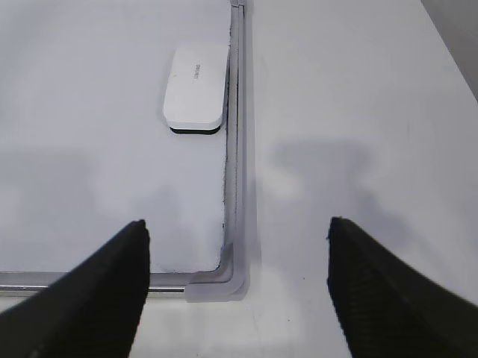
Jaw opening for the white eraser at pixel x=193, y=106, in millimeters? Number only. 61
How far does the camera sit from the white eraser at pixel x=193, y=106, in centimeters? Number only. 37
